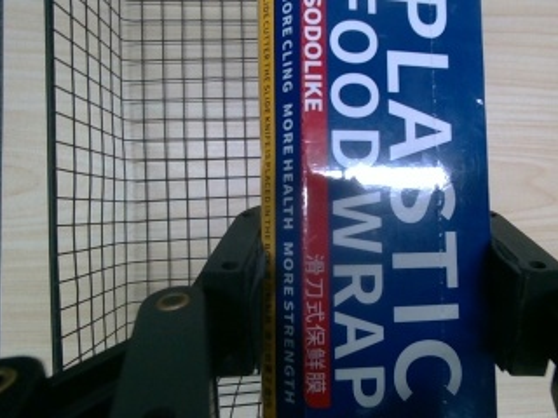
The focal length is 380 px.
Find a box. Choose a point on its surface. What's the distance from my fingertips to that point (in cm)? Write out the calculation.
Where the fingertips would meet: at (360, 234), depth ≈ 11.4 cm
Box: at (375, 223), depth ≈ 8.2 cm
Ahead = object depth - fingertip depth = 8.2 - 11.4 = -3.2 cm
Right of the fingertips ≈ 0.1 cm
Down from the fingertips ≈ -0.4 cm
Distance = √(ahead² + right² + down²) = √((-3.2)² + 0.1² + (-0.4)²) = 3.2 cm
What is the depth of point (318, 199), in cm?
8.0
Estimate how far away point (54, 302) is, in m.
0.170
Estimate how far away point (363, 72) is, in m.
0.084
